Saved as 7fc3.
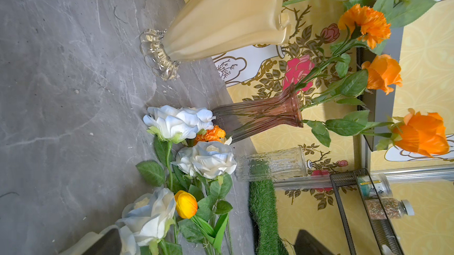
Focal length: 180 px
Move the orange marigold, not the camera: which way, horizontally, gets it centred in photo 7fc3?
left
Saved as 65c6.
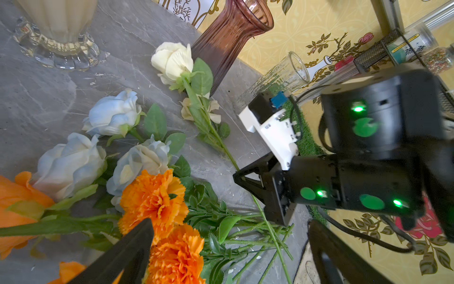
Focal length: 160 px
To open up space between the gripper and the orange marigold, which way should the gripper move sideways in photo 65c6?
right
